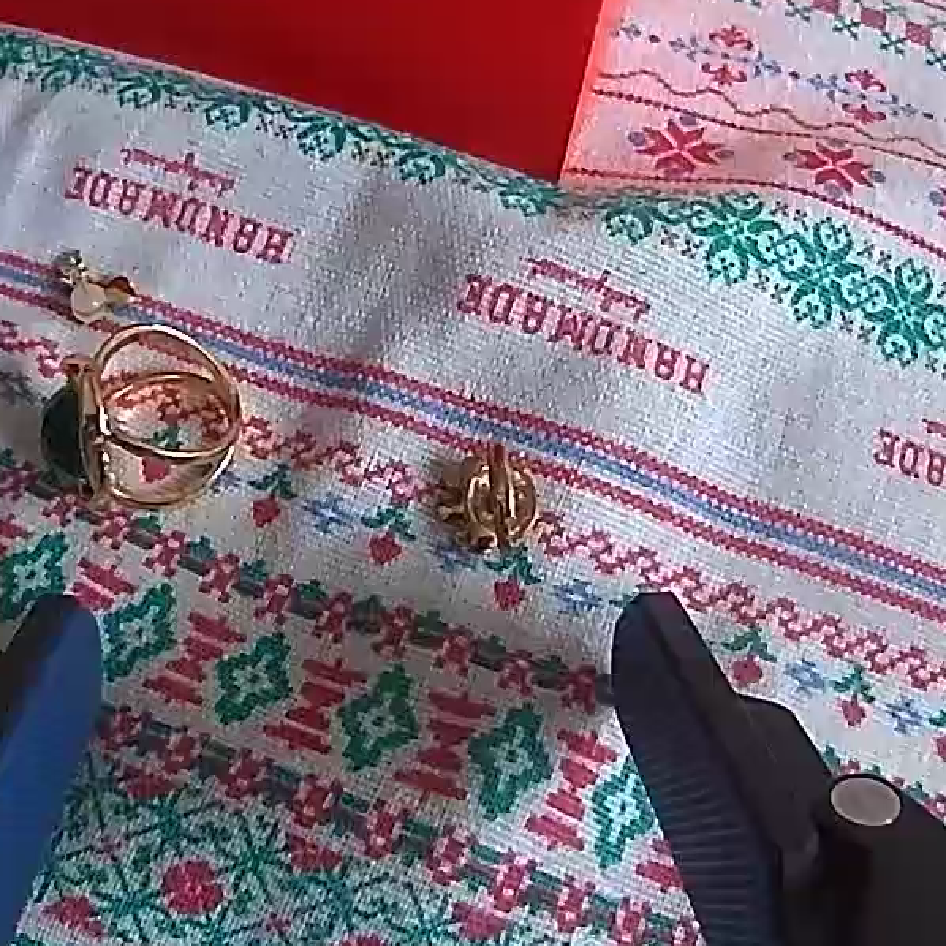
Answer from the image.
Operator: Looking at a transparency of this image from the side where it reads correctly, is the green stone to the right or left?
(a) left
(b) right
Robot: a
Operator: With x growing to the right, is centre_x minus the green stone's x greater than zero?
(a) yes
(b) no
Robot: a
